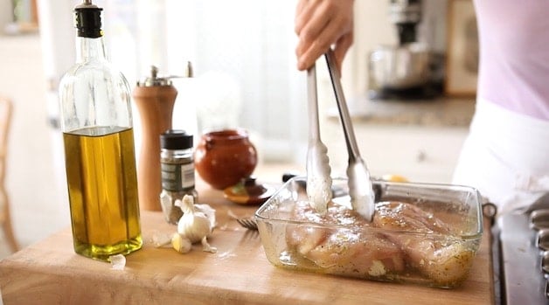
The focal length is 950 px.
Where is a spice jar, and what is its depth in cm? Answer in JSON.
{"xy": [176, 172], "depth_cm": 121.3}
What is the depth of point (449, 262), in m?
1.012
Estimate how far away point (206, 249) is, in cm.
113.5
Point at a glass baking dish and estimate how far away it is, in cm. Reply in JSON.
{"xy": [383, 243], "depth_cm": 103.4}
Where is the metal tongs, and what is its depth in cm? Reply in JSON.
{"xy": [355, 159], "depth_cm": 114.2}
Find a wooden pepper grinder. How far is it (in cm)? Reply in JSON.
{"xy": [152, 128], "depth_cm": 129.3}
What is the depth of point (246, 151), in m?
1.382
